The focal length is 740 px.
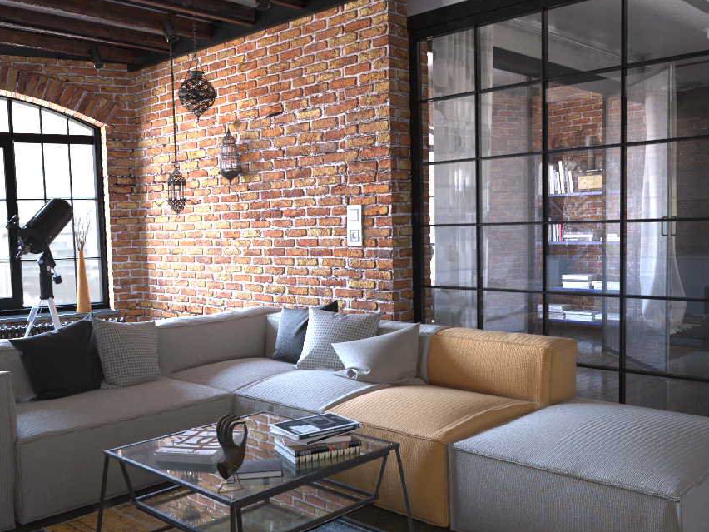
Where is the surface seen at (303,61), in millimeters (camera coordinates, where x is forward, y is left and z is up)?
(4915, 339, 1353)

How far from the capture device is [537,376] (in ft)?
11.3

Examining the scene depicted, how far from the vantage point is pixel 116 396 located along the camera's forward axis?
3.56 m

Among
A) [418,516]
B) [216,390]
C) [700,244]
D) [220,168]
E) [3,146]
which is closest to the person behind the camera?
[418,516]

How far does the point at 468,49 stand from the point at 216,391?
2373 millimetres

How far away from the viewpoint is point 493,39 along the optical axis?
4.15 meters

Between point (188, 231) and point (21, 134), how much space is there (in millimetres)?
1742

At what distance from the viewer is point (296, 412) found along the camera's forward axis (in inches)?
135

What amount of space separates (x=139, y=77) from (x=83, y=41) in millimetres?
579

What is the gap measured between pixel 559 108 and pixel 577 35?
1.20 feet

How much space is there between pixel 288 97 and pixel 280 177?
1.78 feet

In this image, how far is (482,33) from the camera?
13.8ft

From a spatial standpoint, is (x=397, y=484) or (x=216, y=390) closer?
(x=397, y=484)

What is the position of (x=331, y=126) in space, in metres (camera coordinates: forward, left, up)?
(4.77, 0.15, 0.89)

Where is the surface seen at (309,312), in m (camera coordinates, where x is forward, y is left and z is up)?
(4.39, 0.27, -0.28)

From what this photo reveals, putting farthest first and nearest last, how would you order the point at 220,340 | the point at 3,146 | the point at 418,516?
1. the point at 3,146
2. the point at 220,340
3. the point at 418,516

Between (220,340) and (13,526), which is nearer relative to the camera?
(13,526)

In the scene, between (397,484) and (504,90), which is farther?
(504,90)

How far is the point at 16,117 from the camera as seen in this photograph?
4019 centimetres

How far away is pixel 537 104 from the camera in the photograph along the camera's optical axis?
13.1 feet

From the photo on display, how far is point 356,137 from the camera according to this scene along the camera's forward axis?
4.63 metres

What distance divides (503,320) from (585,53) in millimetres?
1474

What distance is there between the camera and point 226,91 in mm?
5502
